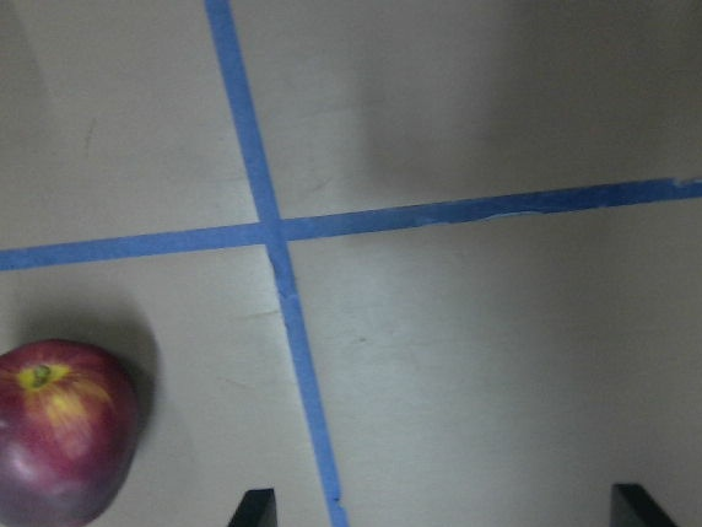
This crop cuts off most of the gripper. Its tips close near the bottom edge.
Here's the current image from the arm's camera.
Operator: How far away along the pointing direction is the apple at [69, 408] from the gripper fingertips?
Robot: Looks like 2.9 inches.
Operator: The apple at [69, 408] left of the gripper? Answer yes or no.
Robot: yes
